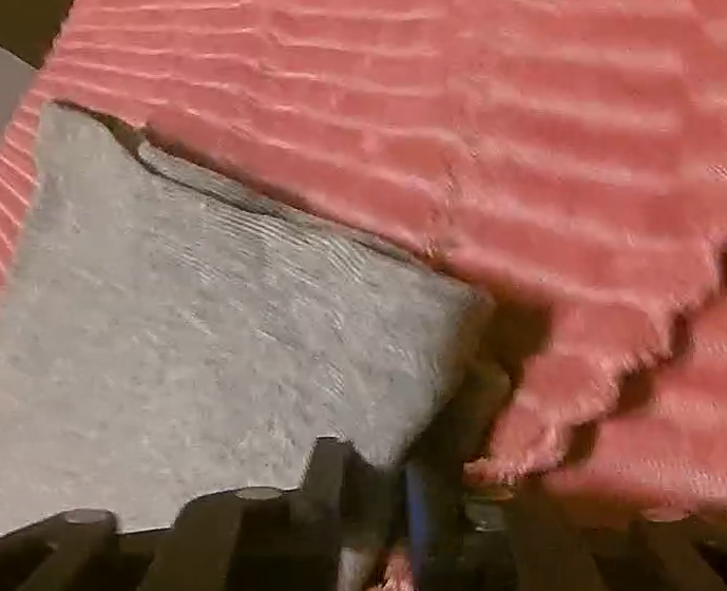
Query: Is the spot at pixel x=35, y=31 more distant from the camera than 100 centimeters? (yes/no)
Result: yes
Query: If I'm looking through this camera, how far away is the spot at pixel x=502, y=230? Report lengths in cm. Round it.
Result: Roughly 17 centimeters from the viewpoint.
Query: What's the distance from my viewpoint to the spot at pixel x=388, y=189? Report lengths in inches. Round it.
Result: Maybe 8 inches.
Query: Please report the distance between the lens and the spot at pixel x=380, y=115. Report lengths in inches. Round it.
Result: The camera is 9 inches from the spot at pixel x=380, y=115.
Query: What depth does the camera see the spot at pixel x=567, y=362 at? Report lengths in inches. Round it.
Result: 6 inches from the camera.
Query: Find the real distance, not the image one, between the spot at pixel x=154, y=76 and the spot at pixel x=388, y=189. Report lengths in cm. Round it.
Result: It comes to 20 centimeters.
